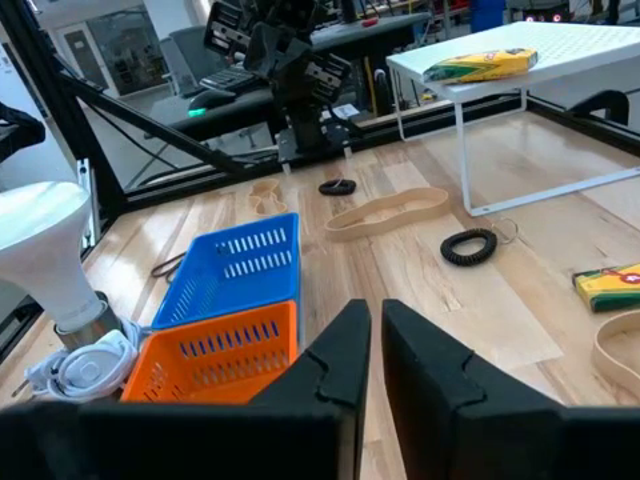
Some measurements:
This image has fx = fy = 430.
Between the point at <490, 71> and the point at <376, 400>, the lens is nearest to the point at <376, 400>.
The point at <188, 303> has a depth from the camera of 0.388 m.
From the lens, the point at <554, 104> is about 0.655 m away.
Along the optical axis, the point at <522, 111> lies beyond the point at <559, 303> by 0.397 m.
The depth at the point at <312, 207> is 0.595 m.
The segment joining the point at <188, 303> and the point at <376, 400> has a length of 0.190 m.
